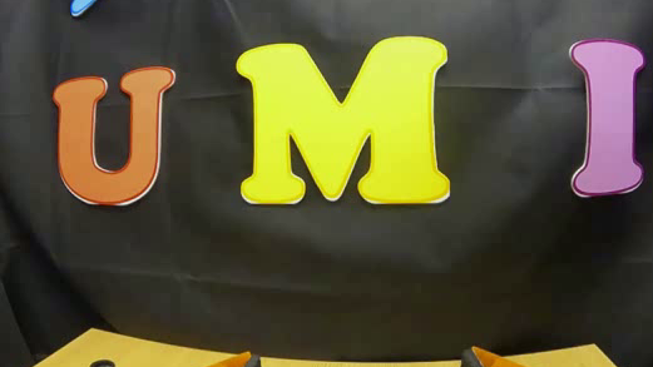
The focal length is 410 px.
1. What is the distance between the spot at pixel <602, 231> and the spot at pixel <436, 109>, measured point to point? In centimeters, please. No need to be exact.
37 centimeters
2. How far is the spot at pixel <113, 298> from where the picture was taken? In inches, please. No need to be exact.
28 inches
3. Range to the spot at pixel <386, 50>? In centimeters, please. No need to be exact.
57 centimeters
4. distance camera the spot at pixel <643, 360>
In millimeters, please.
543 millimeters
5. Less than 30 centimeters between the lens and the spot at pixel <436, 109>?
no
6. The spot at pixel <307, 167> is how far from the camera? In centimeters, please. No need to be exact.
61 centimeters
